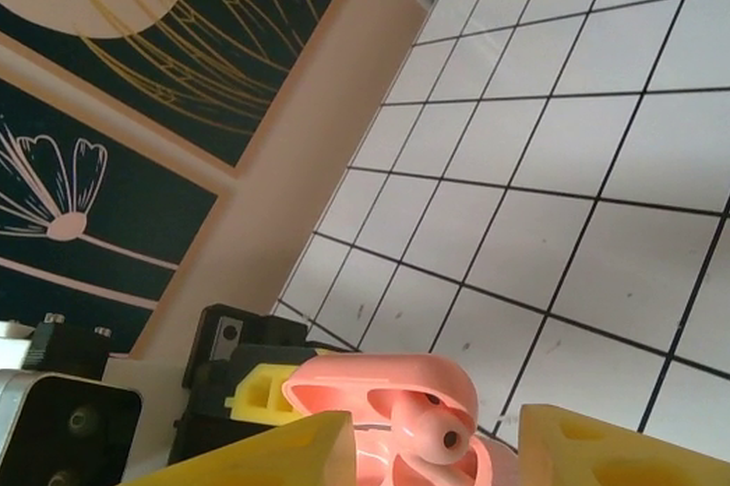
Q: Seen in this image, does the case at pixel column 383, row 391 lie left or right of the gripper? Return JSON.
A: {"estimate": "left"}
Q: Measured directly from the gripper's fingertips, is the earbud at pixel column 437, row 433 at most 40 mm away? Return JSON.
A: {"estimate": true}
